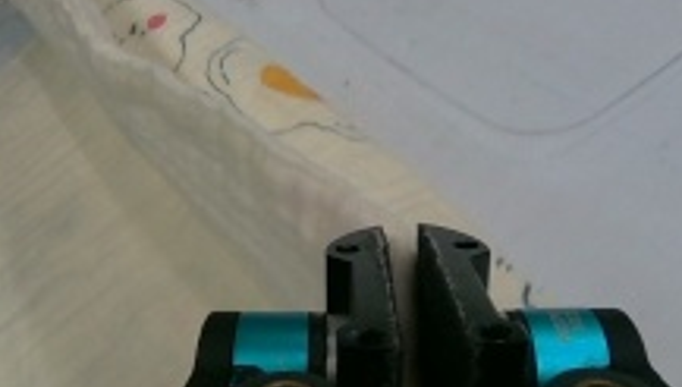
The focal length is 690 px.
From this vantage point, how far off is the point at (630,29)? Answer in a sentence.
The camera's distance to the point at (630,29) comes out to 24.0 centimeters.
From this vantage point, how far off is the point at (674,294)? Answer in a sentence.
The camera's distance to the point at (674,294) comes out to 17.5 centimeters.
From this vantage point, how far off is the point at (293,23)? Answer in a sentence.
The camera's distance to the point at (293,23) comes out to 29.0 centimeters.
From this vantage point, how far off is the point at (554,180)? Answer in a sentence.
The camera's distance to the point at (554,180) comes out to 20.7 centimeters.
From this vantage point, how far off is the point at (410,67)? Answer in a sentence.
The camera's distance to the point at (410,67) comes out to 25.5 centimeters.
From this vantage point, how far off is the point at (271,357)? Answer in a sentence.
The camera's distance to the point at (271,357) comes out to 8.1 centimeters.
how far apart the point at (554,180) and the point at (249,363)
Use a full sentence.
The actual distance between the point at (554,180) and the point at (249,363) is close to 14.9 centimeters.
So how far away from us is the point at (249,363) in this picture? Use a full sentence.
In camera coordinates, the point at (249,363) has a depth of 8.1 centimeters.
